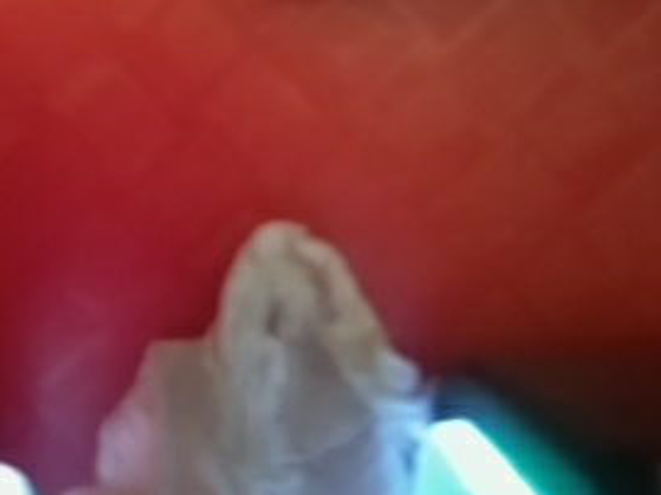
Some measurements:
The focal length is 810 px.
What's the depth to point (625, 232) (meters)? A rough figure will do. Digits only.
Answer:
0.07
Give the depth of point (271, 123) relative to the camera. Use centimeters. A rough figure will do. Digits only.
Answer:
6
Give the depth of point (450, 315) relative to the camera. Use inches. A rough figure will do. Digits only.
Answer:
3
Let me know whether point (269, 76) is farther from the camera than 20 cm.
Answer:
nope
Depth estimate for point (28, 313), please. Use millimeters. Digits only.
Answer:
66
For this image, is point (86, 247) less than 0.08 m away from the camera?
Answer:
yep
